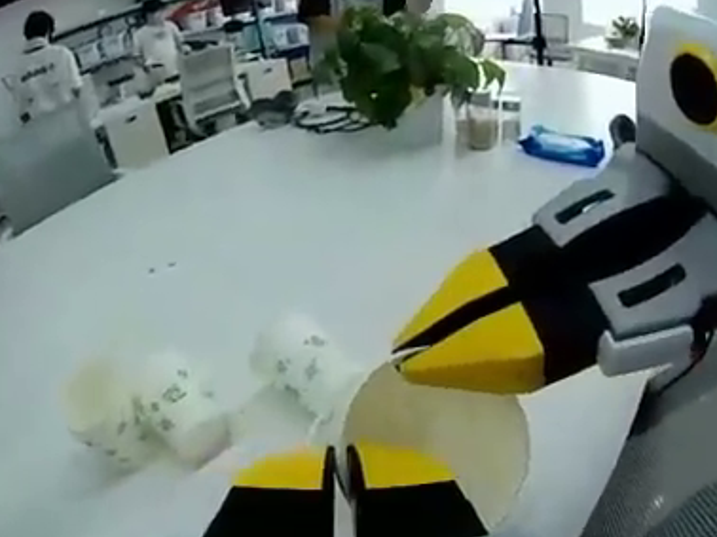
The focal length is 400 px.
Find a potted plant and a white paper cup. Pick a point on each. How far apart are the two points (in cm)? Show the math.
Potted plant: at (395, 65), depth ≈ 68.5 cm
White paper cup: at (298, 359), depth ≈ 31.3 cm
Difference across the image ≈ 45.9 cm
Depth difference = 68.5 - 31.3 = 37.2 cm
Total distance = √(difference across the image² + depth difference²) = √(45.9² + 37.2²) = 59.1 cm
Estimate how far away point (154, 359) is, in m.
0.32
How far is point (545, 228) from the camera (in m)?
0.14
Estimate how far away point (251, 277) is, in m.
0.52
